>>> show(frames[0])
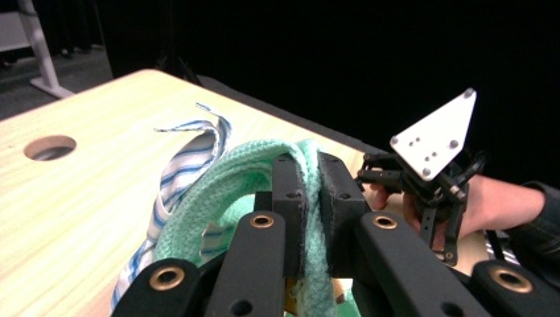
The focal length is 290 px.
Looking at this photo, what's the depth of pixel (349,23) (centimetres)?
103.9 cm.

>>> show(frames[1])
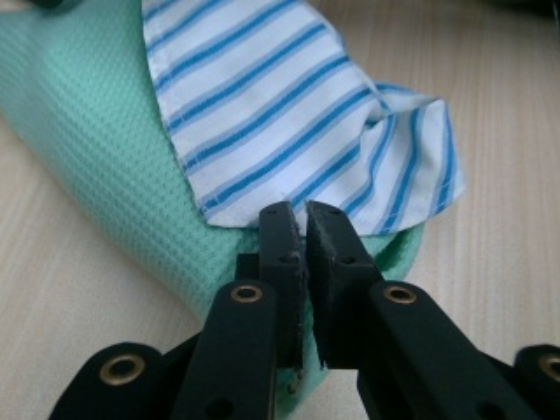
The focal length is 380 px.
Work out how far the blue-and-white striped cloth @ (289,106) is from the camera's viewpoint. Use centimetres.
Roughly 11.0 cm.

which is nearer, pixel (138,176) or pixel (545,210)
The nearer one is pixel (138,176).

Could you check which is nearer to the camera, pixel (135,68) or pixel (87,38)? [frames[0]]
Pixel (135,68).

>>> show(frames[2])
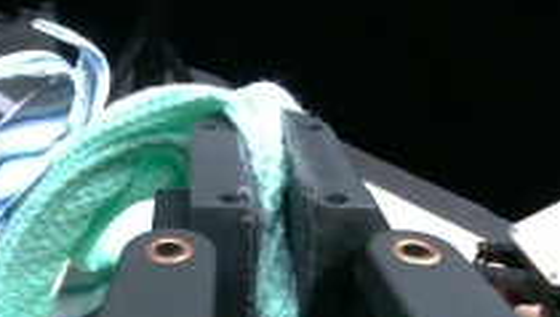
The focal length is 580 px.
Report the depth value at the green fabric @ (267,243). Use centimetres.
9.0 cm from the camera.

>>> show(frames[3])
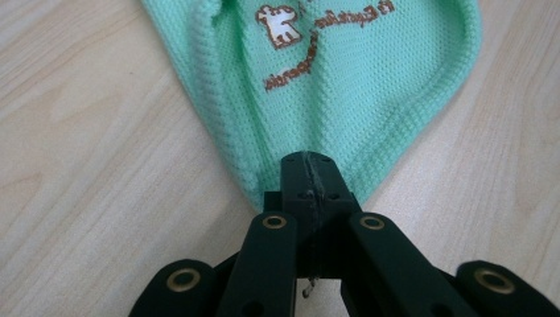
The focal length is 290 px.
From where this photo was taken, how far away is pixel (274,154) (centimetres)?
Maybe 9.7 cm.

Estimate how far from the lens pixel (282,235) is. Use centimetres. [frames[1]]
That's 8.6 cm.

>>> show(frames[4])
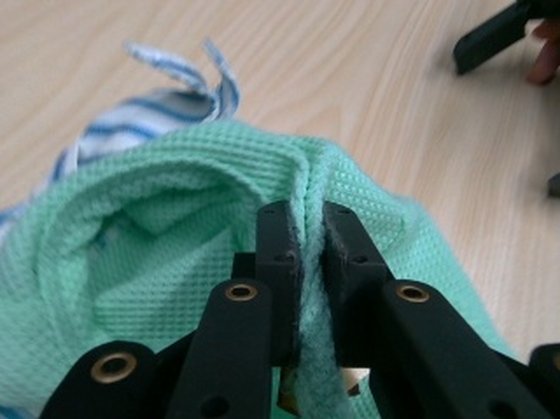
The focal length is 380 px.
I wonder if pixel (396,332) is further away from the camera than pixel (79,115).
No

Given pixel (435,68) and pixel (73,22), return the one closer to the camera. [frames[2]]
That's pixel (435,68).

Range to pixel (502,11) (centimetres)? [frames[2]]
About 122.5 cm from the camera.

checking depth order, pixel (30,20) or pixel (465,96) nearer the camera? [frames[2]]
Should be pixel (465,96).

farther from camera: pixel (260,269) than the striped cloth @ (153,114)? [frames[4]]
No

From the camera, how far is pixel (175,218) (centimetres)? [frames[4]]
Depth: 12.1 cm.

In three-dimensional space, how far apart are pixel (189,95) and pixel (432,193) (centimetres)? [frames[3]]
approx 10.9 cm

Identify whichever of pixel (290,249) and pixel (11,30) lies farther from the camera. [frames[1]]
Pixel (11,30) lies farther out.

